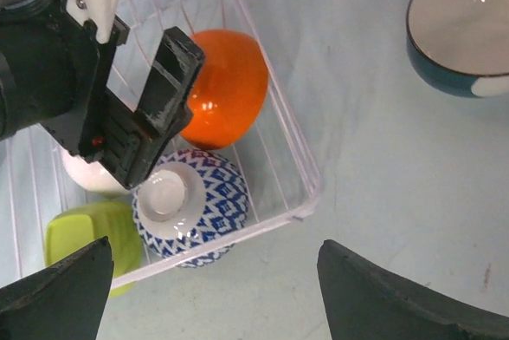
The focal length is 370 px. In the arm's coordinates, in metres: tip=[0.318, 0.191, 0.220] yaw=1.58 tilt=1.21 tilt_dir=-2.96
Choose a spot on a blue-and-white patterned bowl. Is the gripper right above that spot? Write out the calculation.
Blue-and-white patterned bowl: at (190, 200)
Going straight down, the gripper lands at: (311, 283)
Gap right in the image ≈ -0.081 m
Gap up in the image ≈ 0.066 m
Image right, in the arm's axes = (cos(yaw), sin(yaw)) = (cos(1.58), sin(1.58)) = (-0.009, 1.000)
Image up, in the arm's axes = (-sin(yaw), cos(yaw)) = (-1.000, -0.009)
Move = gap right × image right + gap up × image up = -0.081 × (-0.009, 1.000) + 0.066 × (-1.000, -0.009) = (-0.065, -0.082) m
New position = tip + move = (0.318, 0.191) + (-0.065, -0.082) = (0.253, 0.109) m
Distance to move = √((-0.065)² + (-0.082)²) = 0.105 m
Lined up (within 0.02 m)? 0.105 ≥ 0.02, so no
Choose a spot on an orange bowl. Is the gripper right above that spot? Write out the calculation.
Orange bowl: at (226, 101)
Going straight down, the gripper lands at: (311, 283)
Gap right in the image ≈ -0.048 m
Gap up in the image ≈ 0.150 m
Image right, in the arm's axes = (cos(yaw), sin(yaw)) = (cos(1.58), sin(1.58)) = (-0.009, 1.000)
Image up, in the arm's axes = (-sin(yaw), cos(yaw)) = (-1.000, -0.009)
Move = gap right × image right + gap up × image up = -0.048 × (-0.009, 1.000) + 0.150 × (-1.000, -0.009) = (-0.150, -0.049) m
New position = tip + move = (0.318, 0.191) + (-0.150, -0.049) = (0.168, 0.142) m
Distance to move = √((-0.150)² + (-0.049)²) = 0.158 m
Lined up (within 0.02 m)? 0.158 ≥ 0.02, so no
